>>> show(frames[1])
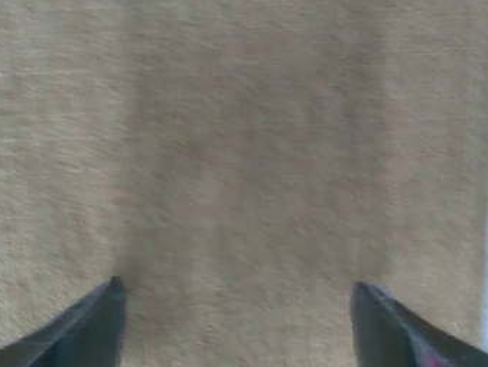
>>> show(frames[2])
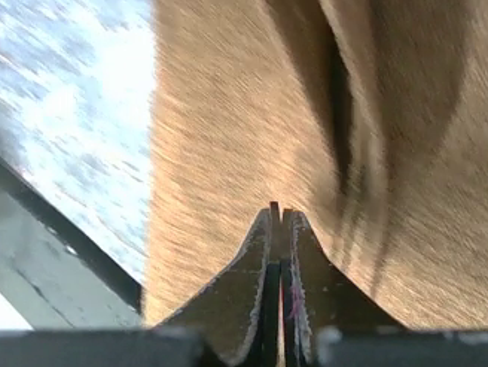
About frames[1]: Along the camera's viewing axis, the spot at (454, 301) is 16.2 cm out.
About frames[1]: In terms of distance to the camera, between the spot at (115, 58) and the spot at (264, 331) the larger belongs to the spot at (264, 331).
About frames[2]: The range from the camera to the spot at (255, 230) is 12.8 cm.
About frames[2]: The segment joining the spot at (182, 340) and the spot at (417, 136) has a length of 10.0 cm.
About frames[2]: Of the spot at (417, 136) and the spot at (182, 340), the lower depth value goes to the spot at (182, 340).
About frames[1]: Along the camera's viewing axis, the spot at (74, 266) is 15.1 cm out.
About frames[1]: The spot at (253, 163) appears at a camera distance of 14.8 cm.
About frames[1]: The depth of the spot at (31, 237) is 14.9 cm.
